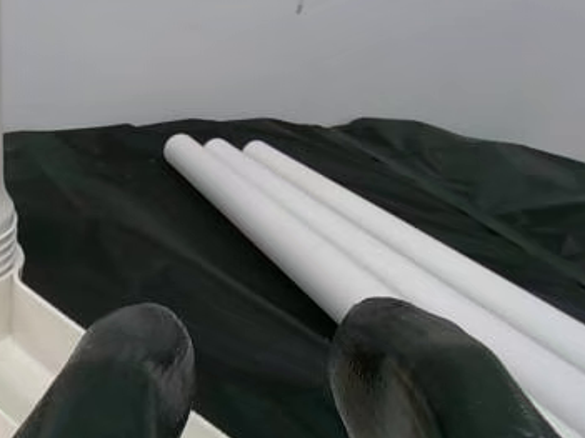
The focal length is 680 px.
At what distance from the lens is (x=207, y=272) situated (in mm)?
382

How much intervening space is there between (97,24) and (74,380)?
19.07 inches

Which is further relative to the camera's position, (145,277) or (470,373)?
(145,277)

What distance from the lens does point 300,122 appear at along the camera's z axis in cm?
68.4

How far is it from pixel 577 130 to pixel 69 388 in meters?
0.922

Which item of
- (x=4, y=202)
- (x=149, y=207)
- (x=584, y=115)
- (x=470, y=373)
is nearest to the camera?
(x=470, y=373)

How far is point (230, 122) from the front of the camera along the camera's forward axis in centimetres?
62.2

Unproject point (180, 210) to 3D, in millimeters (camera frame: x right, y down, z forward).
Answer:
(-75, -6, 455)

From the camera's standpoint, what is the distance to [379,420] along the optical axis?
8.4cm

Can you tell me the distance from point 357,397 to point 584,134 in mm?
895

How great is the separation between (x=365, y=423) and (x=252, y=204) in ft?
1.115

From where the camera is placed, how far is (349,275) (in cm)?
36.4

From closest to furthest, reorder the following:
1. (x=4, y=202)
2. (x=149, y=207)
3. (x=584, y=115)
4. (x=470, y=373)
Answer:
(x=470, y=373)
(x=4, y=202)
(x=149, y=207)
(x=584, y=115)

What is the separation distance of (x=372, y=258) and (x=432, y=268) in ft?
0.120

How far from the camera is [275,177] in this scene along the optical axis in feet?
1.537

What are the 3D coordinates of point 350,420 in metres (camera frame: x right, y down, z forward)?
(0.008, 0.029, 0.096)

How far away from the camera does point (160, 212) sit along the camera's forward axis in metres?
0.445

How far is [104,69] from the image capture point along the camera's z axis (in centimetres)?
52.6

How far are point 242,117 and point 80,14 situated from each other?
0.186 metres

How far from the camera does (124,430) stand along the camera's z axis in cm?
6.3

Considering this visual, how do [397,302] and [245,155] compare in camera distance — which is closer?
[397,302]

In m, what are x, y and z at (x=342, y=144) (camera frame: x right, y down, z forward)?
(0.045, -0.068, 0.646)
